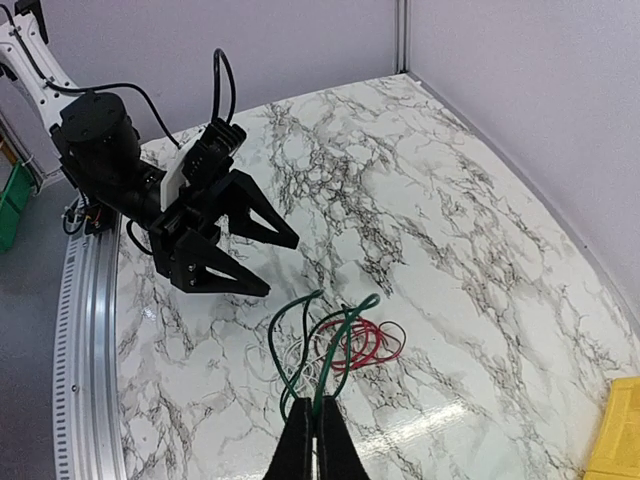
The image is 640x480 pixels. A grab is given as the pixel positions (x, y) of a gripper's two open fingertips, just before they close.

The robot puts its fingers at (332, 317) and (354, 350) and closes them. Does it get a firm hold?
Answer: Yes

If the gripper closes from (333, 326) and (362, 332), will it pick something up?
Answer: Yes

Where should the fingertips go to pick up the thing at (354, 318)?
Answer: [[330, 330], [354, 339]]

